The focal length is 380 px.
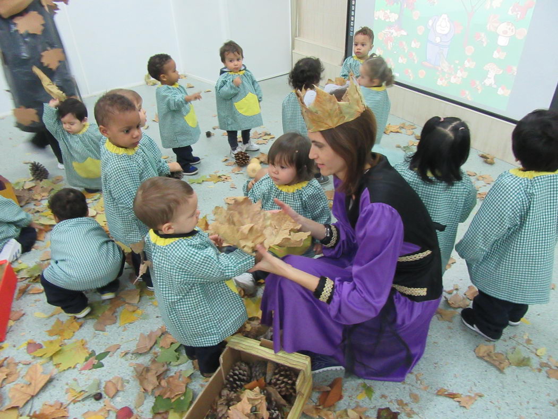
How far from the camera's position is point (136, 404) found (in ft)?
6.82

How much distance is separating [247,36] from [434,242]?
225 inches

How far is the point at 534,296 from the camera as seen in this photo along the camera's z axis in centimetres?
211

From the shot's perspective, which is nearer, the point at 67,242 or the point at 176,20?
the point at 67,242

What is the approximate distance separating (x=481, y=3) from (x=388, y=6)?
137 centimetres

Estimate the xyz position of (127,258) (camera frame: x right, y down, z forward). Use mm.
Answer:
(-1200, 389, 3029)

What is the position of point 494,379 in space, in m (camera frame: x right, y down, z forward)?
(1.20, 0.95, 2.14)

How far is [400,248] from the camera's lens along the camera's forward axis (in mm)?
1671

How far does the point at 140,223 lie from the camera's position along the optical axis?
8.42ft

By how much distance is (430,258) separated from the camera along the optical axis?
1790 mm

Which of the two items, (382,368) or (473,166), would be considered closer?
(382,368)

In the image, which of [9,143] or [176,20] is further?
[176,20]

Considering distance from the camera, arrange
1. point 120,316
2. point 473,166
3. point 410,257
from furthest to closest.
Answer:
point 473,166 > point 120,316 > point 410,257

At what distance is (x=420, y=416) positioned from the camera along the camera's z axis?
1.98 meters

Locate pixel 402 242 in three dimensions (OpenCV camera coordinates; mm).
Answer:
(546, 146, 1686)

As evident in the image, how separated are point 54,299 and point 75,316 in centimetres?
19

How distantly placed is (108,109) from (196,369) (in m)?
1.66

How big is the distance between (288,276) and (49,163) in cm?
419

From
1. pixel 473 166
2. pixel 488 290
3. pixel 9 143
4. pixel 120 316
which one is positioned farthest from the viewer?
pixel 9 143

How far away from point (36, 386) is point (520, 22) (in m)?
4.89

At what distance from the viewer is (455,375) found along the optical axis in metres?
2.17

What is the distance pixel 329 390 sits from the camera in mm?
2078

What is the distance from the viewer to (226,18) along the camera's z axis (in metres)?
6.04
